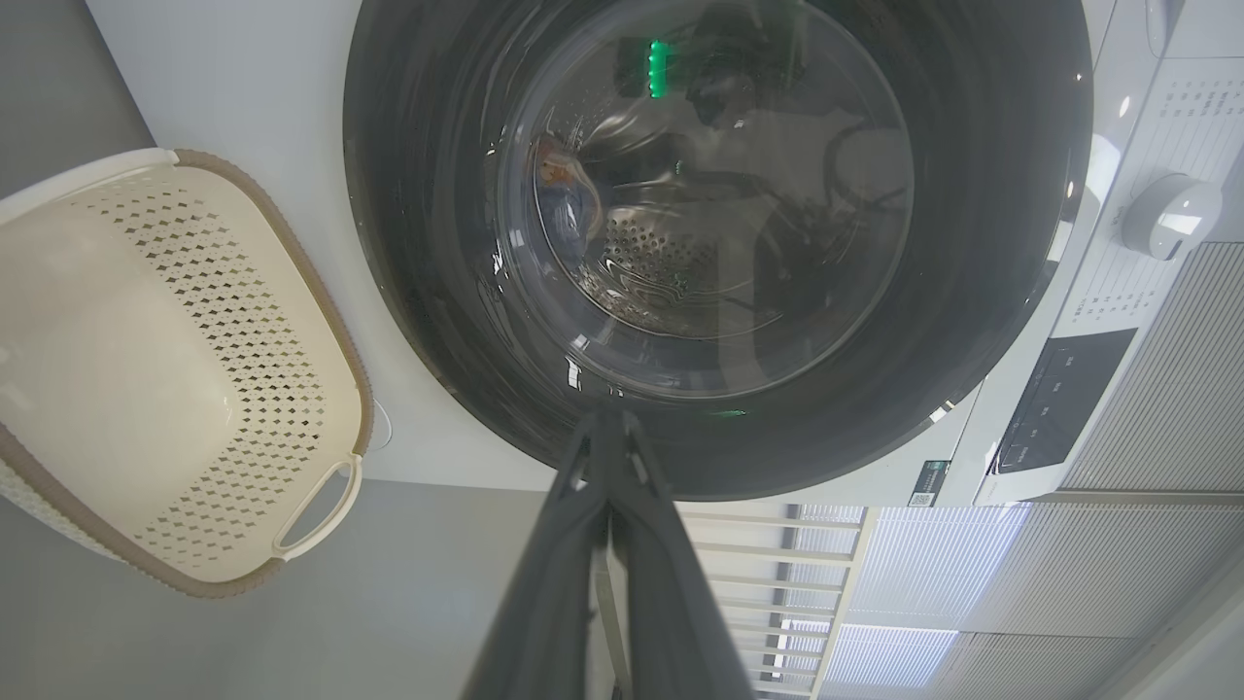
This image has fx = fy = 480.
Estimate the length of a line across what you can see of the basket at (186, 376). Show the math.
Physical size ≈ 29.6 cm
Endpoints: (186, 151), (186, 592)
Size in pixels = 592 - 151 = 441 px
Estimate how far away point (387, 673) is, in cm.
66.6
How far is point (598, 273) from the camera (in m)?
0.39
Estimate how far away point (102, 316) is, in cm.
35.7
